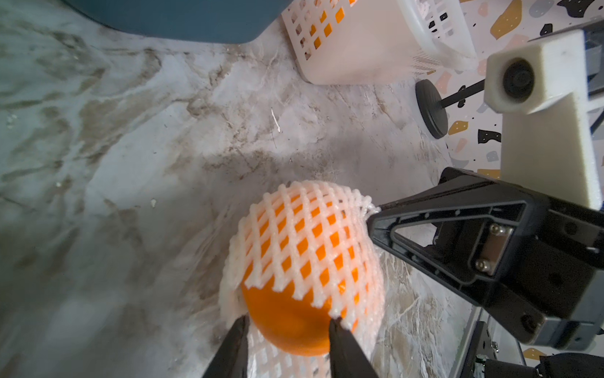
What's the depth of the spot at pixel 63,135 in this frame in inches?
4 inches.
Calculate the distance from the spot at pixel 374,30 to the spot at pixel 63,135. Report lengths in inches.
7 inches.
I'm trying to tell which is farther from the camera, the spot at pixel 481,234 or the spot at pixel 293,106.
The spot at pixel 293,106.
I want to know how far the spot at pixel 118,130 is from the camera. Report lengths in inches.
4 inches.
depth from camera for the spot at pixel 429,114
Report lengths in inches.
18 inches.
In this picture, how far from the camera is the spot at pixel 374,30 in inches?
6 inches.
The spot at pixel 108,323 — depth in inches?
4 inches.
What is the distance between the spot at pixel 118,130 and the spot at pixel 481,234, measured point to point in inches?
8 inches.
